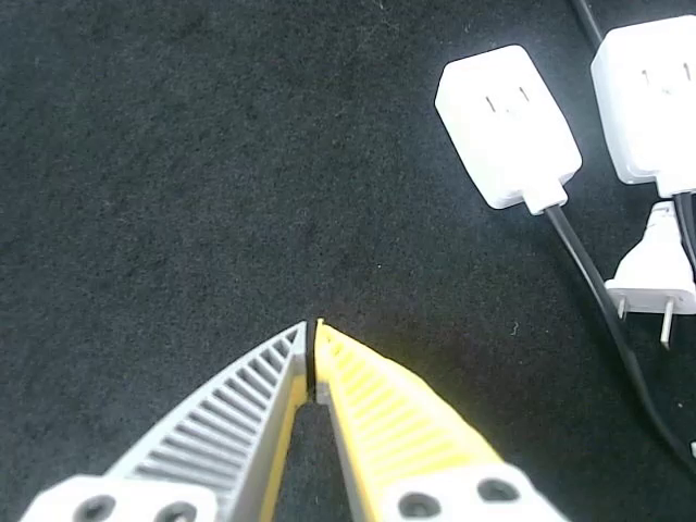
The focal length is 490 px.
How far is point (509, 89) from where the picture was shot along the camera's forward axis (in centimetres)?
16.0

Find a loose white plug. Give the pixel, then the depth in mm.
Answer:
(653, 277), 150 mm

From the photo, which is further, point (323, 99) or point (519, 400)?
point (323, 99)

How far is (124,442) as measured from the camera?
151 millimetres

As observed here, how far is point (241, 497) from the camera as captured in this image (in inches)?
3.17

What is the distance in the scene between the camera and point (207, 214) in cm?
17.0

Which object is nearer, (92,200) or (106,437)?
(106,437)

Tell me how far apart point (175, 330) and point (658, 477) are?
153 mm

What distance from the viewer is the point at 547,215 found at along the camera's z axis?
158mm

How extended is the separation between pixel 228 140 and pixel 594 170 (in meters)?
0.129

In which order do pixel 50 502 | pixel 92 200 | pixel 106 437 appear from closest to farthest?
pixel 50 502 → pixel 106 437 → pixel 92 200

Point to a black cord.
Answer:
(593, 273)

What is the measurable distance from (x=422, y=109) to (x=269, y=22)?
69 millimetres

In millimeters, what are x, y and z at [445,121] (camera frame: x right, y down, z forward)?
(38, -46, 172)

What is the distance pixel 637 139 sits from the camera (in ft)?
0.520

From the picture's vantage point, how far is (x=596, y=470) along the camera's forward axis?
0.147m

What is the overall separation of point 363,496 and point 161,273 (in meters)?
0.108

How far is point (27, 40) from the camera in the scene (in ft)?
0.626

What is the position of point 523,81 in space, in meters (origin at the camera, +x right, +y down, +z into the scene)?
(0.060, -0.056, 0.160)
